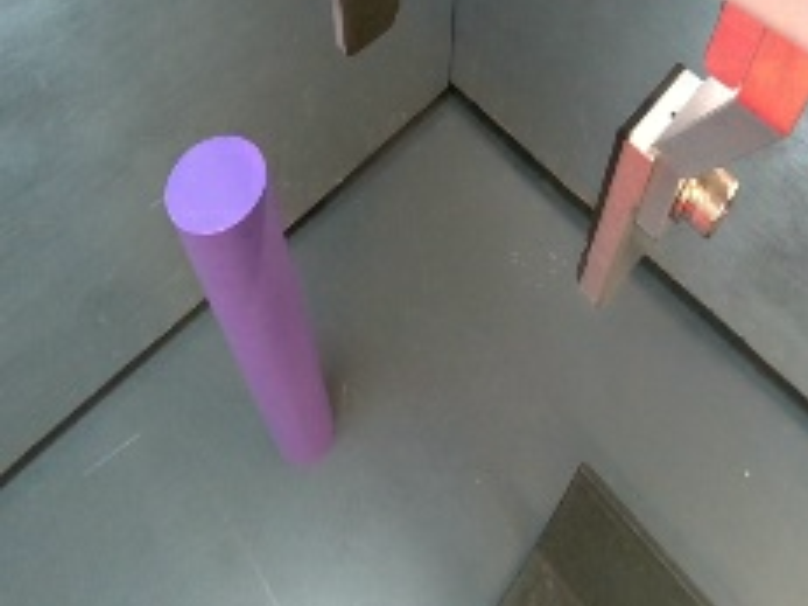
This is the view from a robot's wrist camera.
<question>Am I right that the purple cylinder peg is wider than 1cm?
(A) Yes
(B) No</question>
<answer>(A)</answer>
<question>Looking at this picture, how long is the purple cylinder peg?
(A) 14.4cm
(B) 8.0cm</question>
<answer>(A)</answer>
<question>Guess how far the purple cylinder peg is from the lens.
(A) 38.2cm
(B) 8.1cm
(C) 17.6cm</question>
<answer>(C)</answer>
